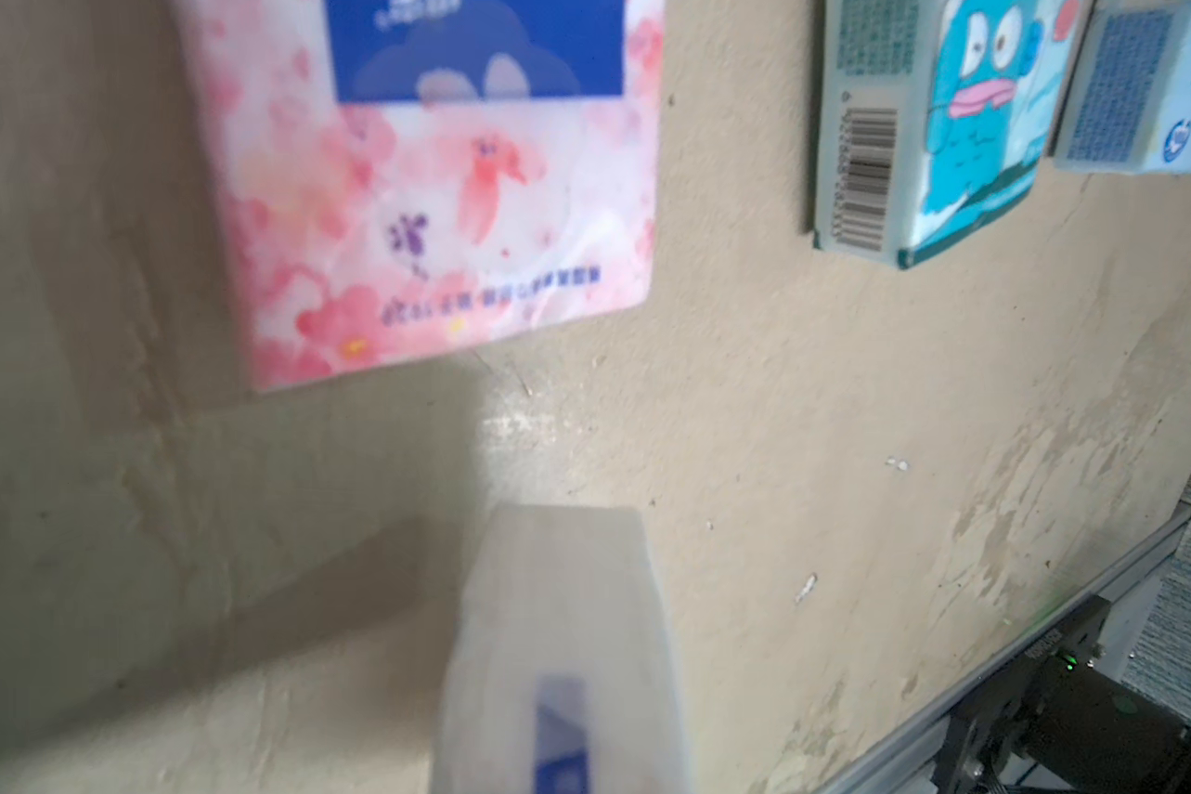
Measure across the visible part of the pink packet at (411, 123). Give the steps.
Physical size ≈ 4.7 cm
Opposite edges: (202, 123), (657, 123)
Apparent size = 657 - 202 = 455 px
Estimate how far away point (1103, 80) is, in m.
0.179
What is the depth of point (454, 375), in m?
0.103
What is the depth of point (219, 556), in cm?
9.2
